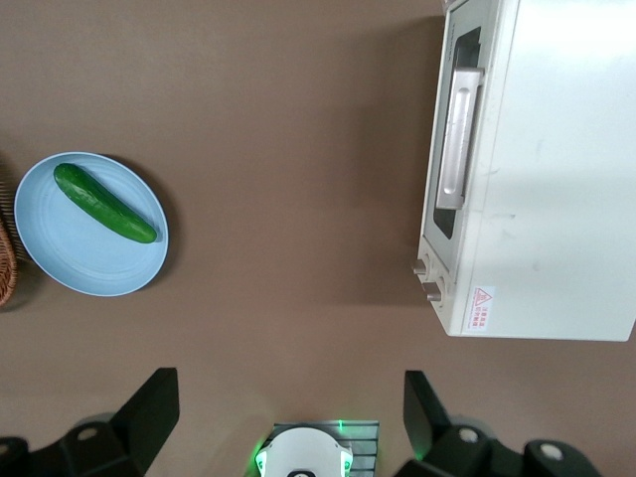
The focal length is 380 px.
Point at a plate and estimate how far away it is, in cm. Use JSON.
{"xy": [97, 262], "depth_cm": 60.4}
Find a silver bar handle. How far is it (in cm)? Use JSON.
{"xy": [467, 79], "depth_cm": 35.0}
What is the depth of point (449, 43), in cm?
46.8
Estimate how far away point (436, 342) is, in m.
0.667
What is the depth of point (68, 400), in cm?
70.4
